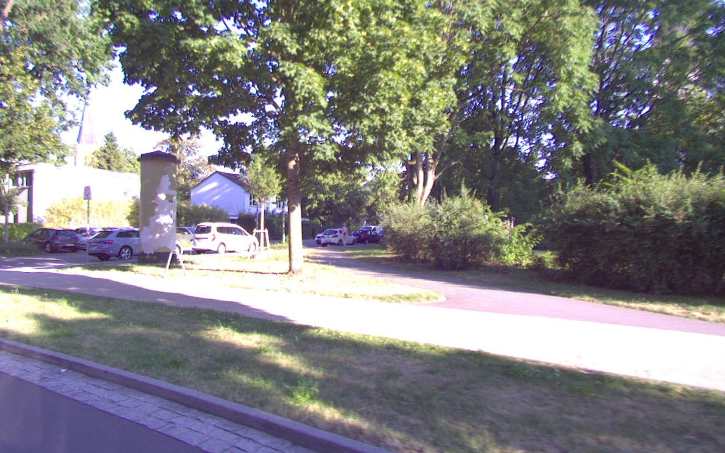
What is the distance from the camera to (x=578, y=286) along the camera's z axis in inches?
457

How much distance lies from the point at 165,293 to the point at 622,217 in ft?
32.2

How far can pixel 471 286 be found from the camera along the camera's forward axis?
12088 mm

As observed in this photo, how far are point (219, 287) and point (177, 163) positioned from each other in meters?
9.14

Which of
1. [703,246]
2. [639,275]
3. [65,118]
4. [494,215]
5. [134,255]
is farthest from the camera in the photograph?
[65,118]

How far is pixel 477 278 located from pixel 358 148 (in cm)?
470

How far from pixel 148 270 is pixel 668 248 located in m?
14.5

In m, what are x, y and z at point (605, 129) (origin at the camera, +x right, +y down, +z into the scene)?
(13.36, -5.19, 27.97)

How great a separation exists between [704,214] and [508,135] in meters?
28.8

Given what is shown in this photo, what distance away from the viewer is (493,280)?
1291 centimetres

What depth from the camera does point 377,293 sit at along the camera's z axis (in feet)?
33.9

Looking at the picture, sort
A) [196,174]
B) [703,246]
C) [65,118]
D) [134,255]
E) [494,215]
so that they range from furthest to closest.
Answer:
[196,174]
[65,118]
[134,255]
[494,215]
[703,246]

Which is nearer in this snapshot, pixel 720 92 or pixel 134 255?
pixel 134 255

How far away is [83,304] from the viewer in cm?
894

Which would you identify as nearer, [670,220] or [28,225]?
[670,220]

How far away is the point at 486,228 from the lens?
1503 centimetres

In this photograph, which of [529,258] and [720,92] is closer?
[529,258]

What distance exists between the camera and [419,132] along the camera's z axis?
1031 centimetres

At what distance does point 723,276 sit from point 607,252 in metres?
2.01

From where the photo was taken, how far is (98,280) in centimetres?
1280

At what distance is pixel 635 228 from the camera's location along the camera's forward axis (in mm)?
10612

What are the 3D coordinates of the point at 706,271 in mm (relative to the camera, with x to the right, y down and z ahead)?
(6397, 815, 9658)

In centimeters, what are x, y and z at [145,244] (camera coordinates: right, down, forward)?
(-832, 67, 1818)
